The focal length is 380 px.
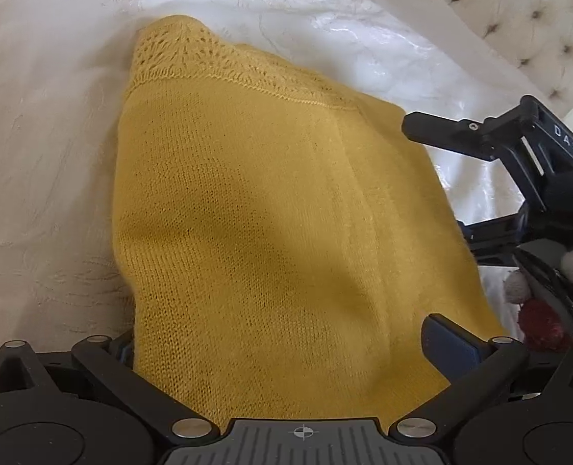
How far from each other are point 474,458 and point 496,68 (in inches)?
34.68

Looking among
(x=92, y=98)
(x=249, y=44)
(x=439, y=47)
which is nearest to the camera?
(x=92, y=98)

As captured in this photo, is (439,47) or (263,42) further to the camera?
(439,47)

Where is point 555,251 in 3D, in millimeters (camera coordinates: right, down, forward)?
(158, 11, 184)

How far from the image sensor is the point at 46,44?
0.495 ft

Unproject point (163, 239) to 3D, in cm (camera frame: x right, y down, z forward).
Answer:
(-4.5, 0.3, 13.3)

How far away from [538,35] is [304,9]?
1.025m

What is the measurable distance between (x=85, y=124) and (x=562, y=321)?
25.6 cm

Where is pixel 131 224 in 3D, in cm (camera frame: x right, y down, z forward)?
(-5.7, -0.3, 13.2)

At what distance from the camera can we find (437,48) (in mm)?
513

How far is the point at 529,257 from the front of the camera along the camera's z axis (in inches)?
7.60

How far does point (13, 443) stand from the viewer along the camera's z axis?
47 millimetres

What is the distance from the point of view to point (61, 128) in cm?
13.8

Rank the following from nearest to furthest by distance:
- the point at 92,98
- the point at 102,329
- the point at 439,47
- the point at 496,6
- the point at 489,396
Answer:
the point at 489,396 < the point at 102,329 < the point at 92,98 < the point at 439,47 < the point at 496,6

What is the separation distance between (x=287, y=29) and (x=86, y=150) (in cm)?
22.4

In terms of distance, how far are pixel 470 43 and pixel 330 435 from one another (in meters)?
0.896

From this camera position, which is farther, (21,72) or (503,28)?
(503,28)

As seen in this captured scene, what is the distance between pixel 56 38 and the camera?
0.156m

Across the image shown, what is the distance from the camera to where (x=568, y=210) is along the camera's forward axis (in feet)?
0.555

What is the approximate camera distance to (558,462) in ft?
0.139

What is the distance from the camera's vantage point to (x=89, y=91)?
155 mm

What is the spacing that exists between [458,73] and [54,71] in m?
0.553
